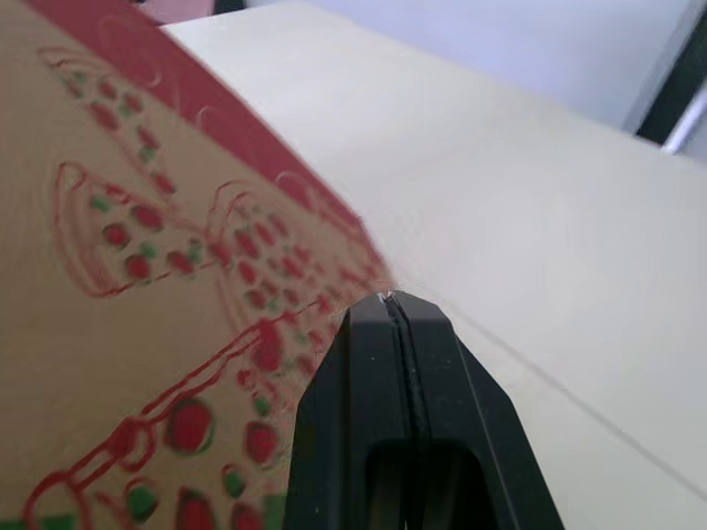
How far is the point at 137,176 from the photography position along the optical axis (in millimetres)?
123

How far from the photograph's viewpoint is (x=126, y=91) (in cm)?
13.4

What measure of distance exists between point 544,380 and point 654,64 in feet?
2.15

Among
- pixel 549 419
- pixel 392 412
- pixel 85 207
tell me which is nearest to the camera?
pixel 392 412

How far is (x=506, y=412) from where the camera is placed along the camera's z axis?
6.4cm

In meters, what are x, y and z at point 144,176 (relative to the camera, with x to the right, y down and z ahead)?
(-0.060, -0.025, 0.125)

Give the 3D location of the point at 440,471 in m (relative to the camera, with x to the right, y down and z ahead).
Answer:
(0.012, 0.028, 0.060)

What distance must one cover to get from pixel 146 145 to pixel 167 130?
13mm

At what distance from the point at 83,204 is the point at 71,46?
0.175 feet

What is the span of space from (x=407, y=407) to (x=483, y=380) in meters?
0.01

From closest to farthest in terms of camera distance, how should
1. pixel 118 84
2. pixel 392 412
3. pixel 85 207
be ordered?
pixel 392 412 < pixel 85 207 < pixel 118 84

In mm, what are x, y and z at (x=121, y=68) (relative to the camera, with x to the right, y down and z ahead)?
(-72, -61, 135)

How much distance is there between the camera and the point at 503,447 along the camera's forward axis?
59 mm

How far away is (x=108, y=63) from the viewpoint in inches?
5.17

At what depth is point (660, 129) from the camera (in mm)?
697

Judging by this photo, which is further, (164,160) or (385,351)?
(164,160)

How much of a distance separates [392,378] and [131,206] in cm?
8.9

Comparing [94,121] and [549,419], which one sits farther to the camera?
[549,419]

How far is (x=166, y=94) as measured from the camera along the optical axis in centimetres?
14.8

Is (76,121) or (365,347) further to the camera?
(76,121)

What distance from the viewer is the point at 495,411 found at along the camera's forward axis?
0.06 meters

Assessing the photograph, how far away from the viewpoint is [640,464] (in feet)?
0.81
